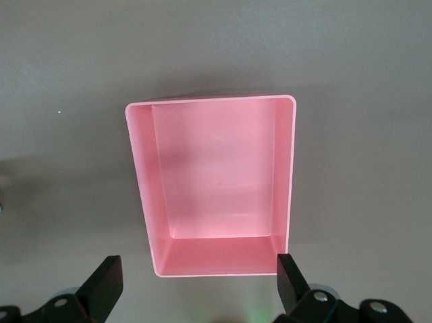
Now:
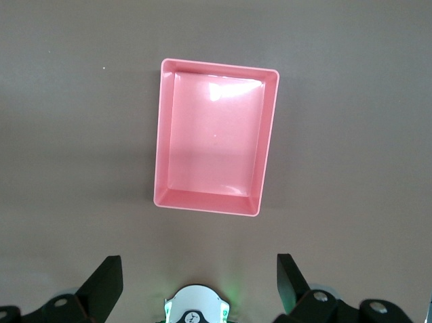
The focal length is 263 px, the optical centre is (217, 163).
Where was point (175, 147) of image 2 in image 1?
[169, 193]
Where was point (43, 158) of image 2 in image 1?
[19, 226]
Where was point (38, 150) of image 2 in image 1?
[12, 219]
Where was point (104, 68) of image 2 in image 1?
[59, 111]
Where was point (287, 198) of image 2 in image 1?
[317, 231]
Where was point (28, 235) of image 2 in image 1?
[31, 301]
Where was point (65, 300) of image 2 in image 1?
on the gripper
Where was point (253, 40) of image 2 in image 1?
[250, 43]
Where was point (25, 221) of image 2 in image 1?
[23, 289]
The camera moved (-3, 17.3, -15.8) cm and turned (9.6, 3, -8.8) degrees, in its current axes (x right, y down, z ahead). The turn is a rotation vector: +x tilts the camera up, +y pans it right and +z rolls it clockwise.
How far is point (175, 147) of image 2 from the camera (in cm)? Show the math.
In image 1: (169, 193)
Lens distortion: small
Without the rotation = (169, 193) rotated by (-9.6, -3, 8.8) degrees = (145, 230)
Disparity in y = 230 - 147 = 83 px
Pixels from centre = 230 - 163 = 67 px
Depth = (focal length × move down - pixels from centre × move ahead) / disparity = (263 × 17.3 - 67 × (-15.8)) / 83 = (4549.9 - (-1058.6)) / 83 = 5608.5 / 83 = 67.6 cm
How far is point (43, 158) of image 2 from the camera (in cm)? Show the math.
In image 1: (19, 226)
Lens distortion: small
Without the rotation = (19, 226) rotated by (-9.6, -3, 8.8) degrees = (-25, 243)
Disparity in y = 243 - 158 = 85 px
Pixels from centre = 243 - 163 = 80 px
Depth = (focal length × move down - pixels from centre × move ahead) / disparity = (263 × 17.3 - 80 × (-15.8)) / 85 = (4549.9 - (-1264)) / 85 = 5813.9 / 85 = 68.4 cm
